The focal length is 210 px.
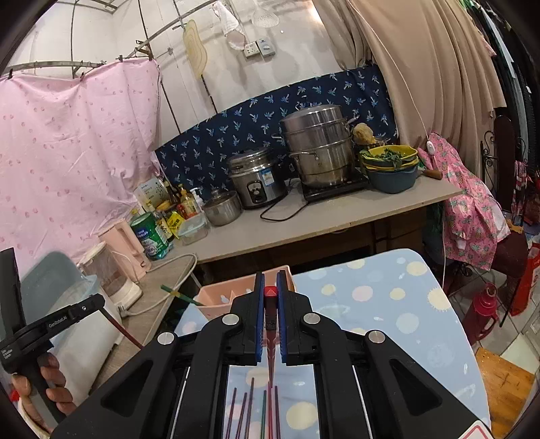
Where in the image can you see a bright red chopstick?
(270,344)

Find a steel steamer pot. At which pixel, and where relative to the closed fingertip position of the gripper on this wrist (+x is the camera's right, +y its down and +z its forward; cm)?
(317, 149), offset (17.1, -32.6, 60.1)

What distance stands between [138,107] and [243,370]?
53.77 inches

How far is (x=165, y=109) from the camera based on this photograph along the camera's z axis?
110.3 centimetres

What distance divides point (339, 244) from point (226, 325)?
30.52 inches

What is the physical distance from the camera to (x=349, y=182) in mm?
799

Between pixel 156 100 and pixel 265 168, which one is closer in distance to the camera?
pixel 265 168

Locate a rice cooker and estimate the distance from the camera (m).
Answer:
(257, 179), 0.909 m

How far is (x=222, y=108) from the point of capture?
110.5 centimetres

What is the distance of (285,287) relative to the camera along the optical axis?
4.10 inches

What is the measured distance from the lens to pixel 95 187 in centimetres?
67.8

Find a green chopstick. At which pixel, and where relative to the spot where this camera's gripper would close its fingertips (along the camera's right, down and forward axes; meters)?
(179,294), offset (-0.167, 0.085, 0.209)

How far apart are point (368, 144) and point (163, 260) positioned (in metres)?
1.025

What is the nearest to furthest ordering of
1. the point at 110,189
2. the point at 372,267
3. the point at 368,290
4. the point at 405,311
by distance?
the point at 405,311 → the point at 368,290 → the point at 372,267 → the point at 110,189

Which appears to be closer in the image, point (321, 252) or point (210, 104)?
point (321, 252)

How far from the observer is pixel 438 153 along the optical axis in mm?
715

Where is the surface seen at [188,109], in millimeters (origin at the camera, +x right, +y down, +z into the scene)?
(-530, -751, 1107)

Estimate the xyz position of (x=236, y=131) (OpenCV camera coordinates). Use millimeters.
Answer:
(-196, -532, 1068)

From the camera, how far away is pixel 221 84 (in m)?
1.031

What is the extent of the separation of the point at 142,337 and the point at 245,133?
1.057 meters

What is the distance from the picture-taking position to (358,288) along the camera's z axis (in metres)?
0.436
